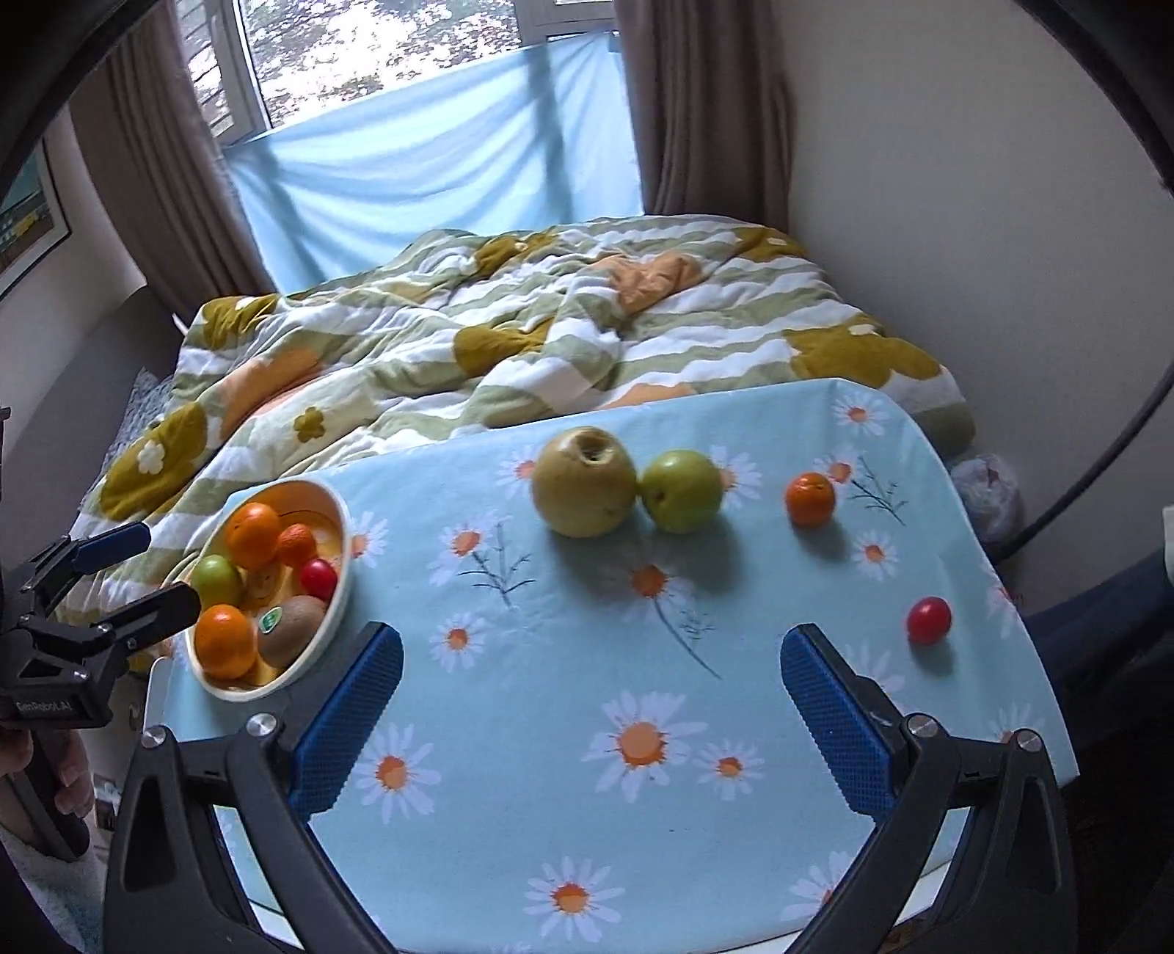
If the camera pans right, does the cherry tomato at <928, 621> leave the frame later or earlier than whatever is at the centre right now?
Answer: Later.
Which of the two gets the larger horizontal pixel coordinate, the green apple or the cherry tomato at <928, 621>?
Answer: The cherry tomato.
Swiping on a touchscreen showing this image from the mandarin at <809, 500> straight over to the yellow pear, would the swipe go right or left?
Answer: Left.
